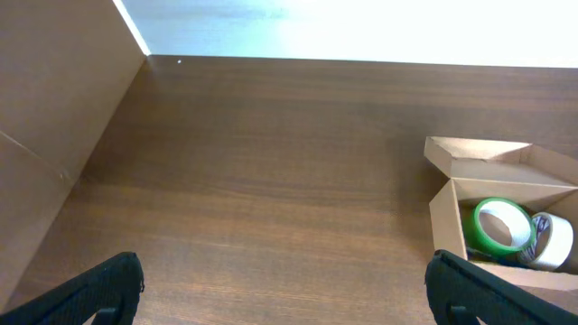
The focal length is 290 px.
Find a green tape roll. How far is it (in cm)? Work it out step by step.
Position in the image: (498, 207)
Edges: (477, 248), (521, 209)
Size in pixels = √((521 - 477)² + (248 - 209)²) = 59 px
True size ≈ 10.0 cm
Depth = focal length × true size / size in pixels = 290 × 10.0 / 59 = 49.2 cm
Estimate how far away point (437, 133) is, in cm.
64.0
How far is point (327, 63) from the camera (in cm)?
77.8
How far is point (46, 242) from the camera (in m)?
0.560
